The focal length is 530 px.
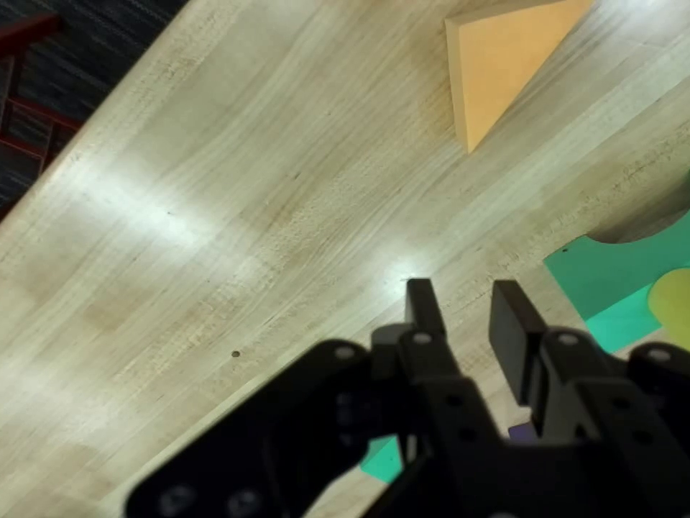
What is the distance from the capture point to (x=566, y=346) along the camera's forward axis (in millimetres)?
122

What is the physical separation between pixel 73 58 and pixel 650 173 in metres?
1.23

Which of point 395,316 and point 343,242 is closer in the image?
point 343,242

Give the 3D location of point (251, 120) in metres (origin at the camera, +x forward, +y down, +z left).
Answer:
(0.327, -0.085, 0.057)

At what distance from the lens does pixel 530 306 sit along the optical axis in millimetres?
145

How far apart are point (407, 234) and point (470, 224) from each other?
0.04 m

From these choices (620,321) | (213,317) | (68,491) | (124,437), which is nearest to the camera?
(620,321)

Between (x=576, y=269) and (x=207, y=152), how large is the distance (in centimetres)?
25.5

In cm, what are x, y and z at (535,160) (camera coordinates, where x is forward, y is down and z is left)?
(34.3, -6.5, -12.6)

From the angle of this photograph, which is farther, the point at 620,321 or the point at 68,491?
the point at 68,491

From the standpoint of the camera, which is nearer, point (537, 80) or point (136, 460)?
point (537, 80)

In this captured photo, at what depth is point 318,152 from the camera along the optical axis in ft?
1.11

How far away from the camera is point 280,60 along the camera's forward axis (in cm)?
31.0

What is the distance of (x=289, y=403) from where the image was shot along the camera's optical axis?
0.10 meters

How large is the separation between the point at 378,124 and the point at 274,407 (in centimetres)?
25.7

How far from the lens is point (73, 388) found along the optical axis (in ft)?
1.42

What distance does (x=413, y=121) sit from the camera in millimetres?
329

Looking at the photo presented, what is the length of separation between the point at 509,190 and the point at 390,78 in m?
0.11

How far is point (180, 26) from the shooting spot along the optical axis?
302mm

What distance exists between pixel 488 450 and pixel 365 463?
1.252 feet

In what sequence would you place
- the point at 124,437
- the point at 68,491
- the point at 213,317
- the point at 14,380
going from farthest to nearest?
1. the point at 68,491
2. the point at 124,437
3. the point at 14,380
4. the point at 213,317

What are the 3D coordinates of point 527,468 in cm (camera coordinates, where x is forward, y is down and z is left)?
(8.3, 3.4, -2.9)

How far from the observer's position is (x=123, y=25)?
116.4 cm
